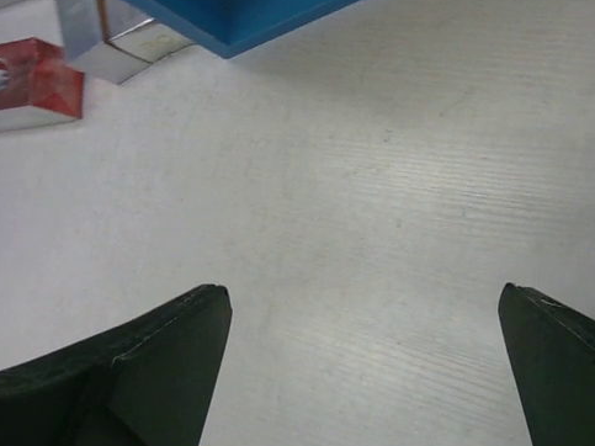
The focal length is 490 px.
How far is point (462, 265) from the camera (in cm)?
27.1
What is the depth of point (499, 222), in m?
0.264
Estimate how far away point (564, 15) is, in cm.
25.8
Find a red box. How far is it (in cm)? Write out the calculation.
Pixel: (25, 85)
Edges: (19, 41), (32, 126)
Span in pixels = √((32 − 19)² + (126 − 41)²) = 86 px
Physical span ≈ 6.7 cm
Distance = focal length × physical span / span in pixels = 490 × 6.7 / 86 = 38.2 cm
